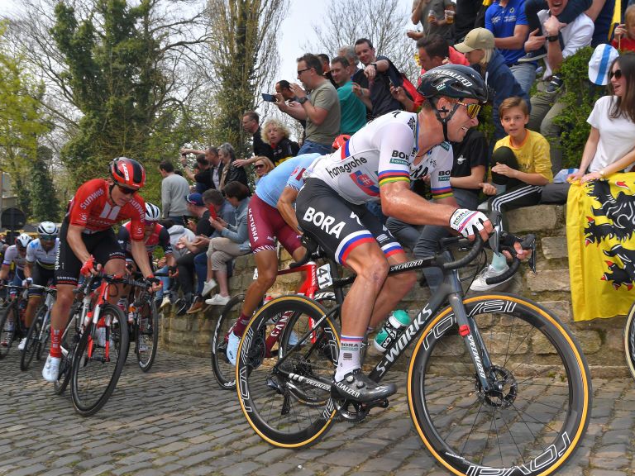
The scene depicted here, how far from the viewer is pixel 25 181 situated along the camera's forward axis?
5575cm

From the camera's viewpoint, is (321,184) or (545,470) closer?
(545,470)

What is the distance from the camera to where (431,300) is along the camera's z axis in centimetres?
349

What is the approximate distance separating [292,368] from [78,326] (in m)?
2.91

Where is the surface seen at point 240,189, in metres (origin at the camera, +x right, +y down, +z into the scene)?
(-0.97, -0.61, 8.22)

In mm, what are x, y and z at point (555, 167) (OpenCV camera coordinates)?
(2540, -755, 6786)

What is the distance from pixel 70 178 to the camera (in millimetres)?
32263

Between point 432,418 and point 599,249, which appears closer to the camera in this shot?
point 432,418

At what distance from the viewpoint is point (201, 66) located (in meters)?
34.3

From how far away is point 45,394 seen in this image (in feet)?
22.1

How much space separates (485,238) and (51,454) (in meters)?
3.19

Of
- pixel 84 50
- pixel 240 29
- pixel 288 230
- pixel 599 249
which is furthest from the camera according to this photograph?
pixel 84 50

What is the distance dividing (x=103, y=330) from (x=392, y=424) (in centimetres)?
288

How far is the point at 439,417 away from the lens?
11.2 ft

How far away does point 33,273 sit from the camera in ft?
34.2

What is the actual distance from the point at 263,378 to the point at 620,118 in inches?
142

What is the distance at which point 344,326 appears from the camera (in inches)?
143

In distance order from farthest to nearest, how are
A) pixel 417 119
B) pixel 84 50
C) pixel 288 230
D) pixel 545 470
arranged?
pixel 84 50, pixel 288 230, pixel 417 119, pixel 545 470

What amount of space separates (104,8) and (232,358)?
104 feet

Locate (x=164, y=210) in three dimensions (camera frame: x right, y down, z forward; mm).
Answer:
(-2946, -532, 12626)

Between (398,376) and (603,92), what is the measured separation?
352 cm

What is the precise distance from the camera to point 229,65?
23741 millimetres

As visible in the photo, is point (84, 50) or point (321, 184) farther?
point (84, 50)
